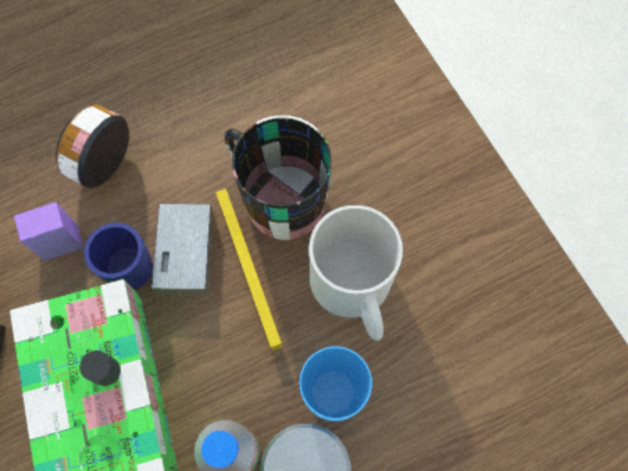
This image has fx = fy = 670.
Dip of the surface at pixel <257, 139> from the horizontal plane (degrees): 89
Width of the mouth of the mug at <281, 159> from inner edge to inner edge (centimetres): 9
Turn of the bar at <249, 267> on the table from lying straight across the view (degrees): 70
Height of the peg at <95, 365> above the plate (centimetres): 3
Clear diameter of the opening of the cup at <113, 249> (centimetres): 5
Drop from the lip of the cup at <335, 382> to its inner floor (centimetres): 7
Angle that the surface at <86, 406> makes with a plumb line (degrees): 90
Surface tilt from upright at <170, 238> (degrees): 90
